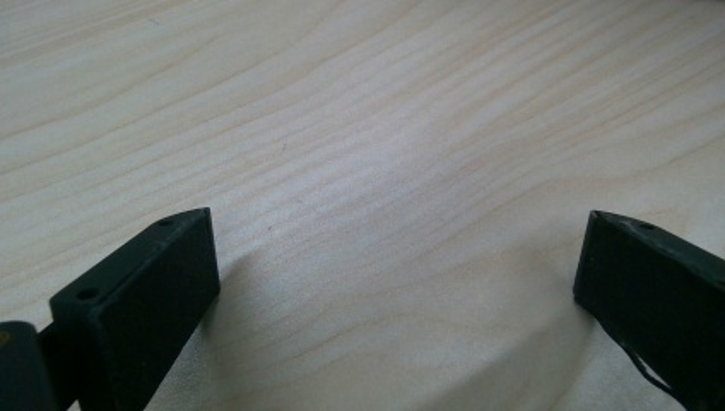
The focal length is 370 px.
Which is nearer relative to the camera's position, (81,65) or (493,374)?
(493,374)

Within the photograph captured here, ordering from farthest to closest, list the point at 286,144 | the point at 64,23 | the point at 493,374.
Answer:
the point at 64,23 → the point at 286,144 → the point at 493,374

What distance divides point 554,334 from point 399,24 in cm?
11.8

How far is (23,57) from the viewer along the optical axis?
137 millimetres

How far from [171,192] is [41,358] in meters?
0.07

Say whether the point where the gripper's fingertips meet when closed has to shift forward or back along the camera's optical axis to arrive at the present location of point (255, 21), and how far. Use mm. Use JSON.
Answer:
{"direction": "forward", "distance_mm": 31}

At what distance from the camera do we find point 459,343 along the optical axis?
0.300ft

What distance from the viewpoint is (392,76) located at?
131 millimetres

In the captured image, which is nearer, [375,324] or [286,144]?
[375,324]

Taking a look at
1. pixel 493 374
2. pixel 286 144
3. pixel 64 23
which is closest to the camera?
pixel 493 374

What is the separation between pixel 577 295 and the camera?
0.313 feet

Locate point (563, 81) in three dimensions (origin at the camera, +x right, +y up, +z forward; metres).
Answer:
(0.070, 0.043, 0.129)

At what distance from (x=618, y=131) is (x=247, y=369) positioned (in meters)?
0.13

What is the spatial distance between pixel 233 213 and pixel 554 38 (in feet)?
0.43

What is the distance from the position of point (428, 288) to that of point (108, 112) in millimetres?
120

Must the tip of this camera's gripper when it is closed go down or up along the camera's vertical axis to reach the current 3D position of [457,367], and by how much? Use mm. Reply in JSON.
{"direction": "down", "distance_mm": 31}

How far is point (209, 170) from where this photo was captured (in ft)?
0.38

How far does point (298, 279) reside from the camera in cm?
9.9

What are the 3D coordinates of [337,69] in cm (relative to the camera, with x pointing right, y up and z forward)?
(-0.9, 4.9, 13.2)

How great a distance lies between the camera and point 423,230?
105 mm

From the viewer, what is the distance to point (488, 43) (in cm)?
13.7

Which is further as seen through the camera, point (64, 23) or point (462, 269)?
point (64, 23)

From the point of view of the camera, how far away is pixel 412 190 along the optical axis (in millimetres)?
110

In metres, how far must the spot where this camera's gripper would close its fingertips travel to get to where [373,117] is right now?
0.04

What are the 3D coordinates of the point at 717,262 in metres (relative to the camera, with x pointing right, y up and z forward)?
(0.059, -0.009, 0.061)

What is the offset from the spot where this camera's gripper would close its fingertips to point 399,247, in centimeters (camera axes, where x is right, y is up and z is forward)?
(0.1, -0.4, -1.1)
